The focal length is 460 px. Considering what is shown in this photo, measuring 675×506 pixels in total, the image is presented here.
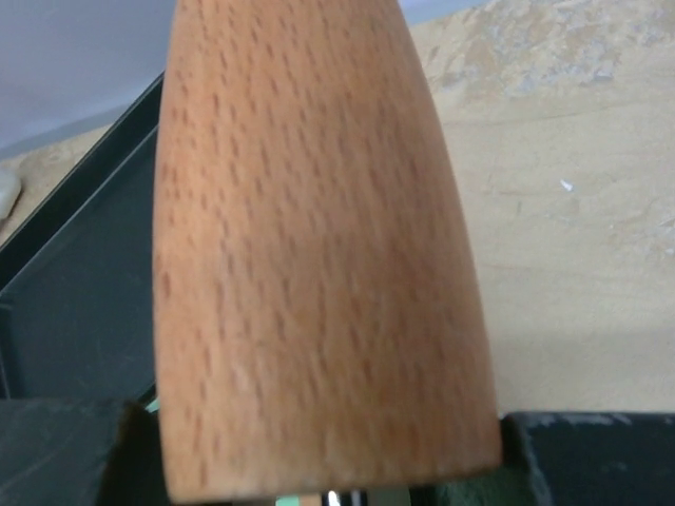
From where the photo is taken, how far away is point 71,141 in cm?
48.3

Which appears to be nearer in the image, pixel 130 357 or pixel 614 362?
pixel 614 362

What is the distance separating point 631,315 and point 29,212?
539mm

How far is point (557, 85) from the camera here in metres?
0.27

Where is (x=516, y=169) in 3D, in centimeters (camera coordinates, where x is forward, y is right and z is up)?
(26.5, 10.3, 4.8)

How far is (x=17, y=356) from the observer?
412 millimetres

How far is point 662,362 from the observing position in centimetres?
20.8

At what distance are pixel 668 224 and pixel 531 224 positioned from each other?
0.06 metres

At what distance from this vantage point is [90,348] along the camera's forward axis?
1.224 ft

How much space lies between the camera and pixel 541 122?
26.7 centimetres

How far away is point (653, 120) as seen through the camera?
241 millimetres

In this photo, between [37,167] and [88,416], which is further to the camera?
[37,167]

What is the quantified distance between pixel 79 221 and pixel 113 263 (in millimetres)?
75

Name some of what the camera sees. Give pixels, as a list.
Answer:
- wooden rolling pin [316, 242]

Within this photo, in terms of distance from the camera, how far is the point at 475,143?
28.1cm

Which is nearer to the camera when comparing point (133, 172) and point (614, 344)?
point (614, 344)

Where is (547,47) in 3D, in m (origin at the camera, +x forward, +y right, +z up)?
(0.279, 0.128, 0.124)

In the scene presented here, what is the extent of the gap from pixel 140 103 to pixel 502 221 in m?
0.33
